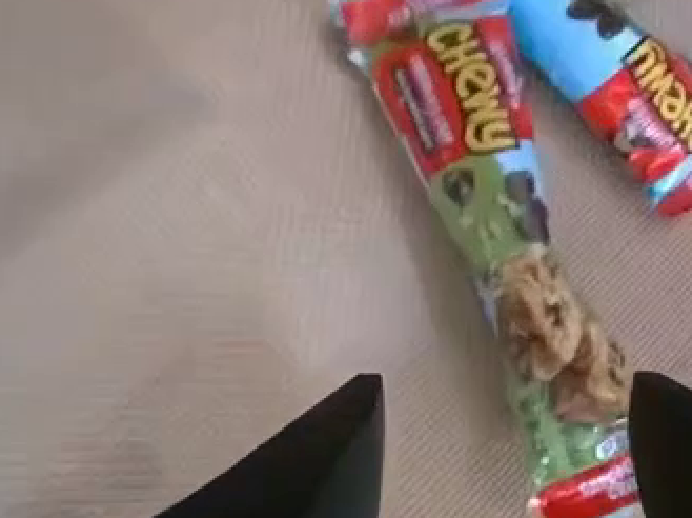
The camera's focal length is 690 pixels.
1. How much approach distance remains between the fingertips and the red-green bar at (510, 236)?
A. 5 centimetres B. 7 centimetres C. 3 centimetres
A
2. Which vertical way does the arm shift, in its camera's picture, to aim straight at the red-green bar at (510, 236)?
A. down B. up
B
